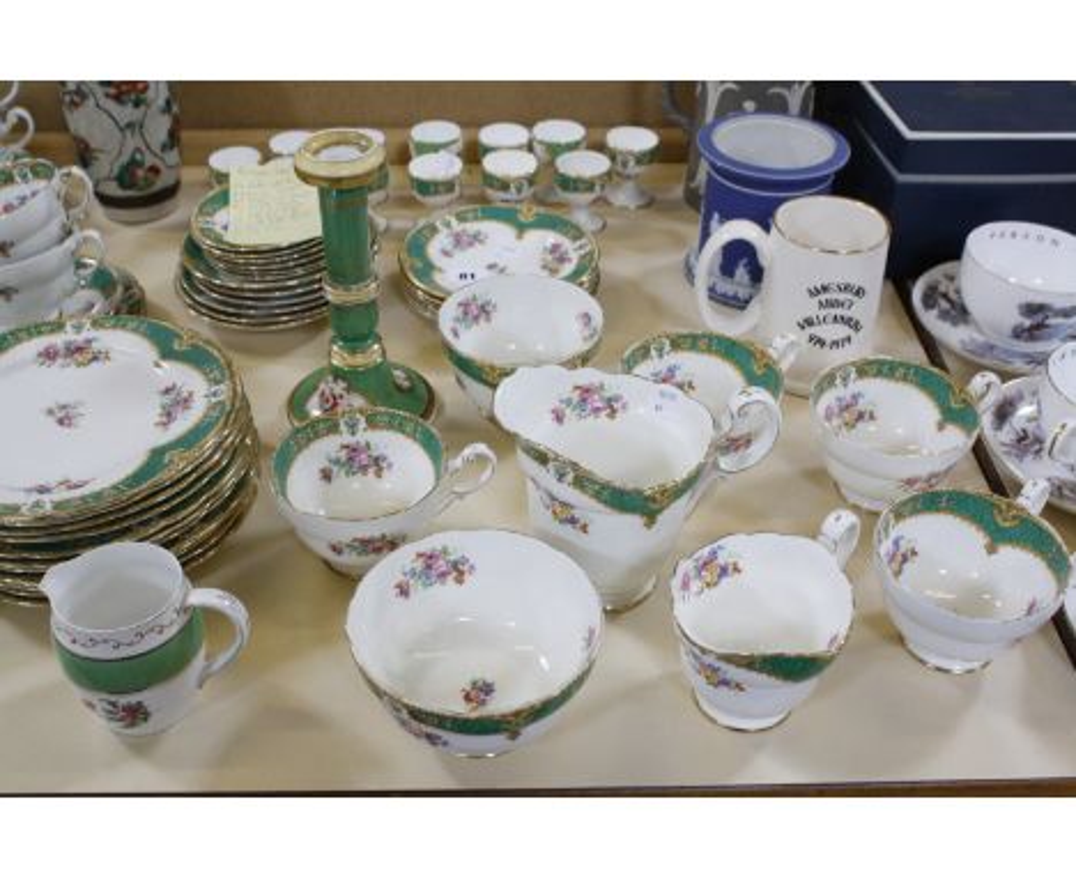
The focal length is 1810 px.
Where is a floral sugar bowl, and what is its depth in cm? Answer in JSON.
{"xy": [474, 637], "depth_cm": 93.8}
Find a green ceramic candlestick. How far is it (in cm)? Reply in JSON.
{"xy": [350, 288], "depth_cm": 101.2}
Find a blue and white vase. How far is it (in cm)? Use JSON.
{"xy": [757, 187], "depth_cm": 111.0}
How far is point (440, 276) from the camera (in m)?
1.149
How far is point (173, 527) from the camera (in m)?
0.946
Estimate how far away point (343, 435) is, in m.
1.002
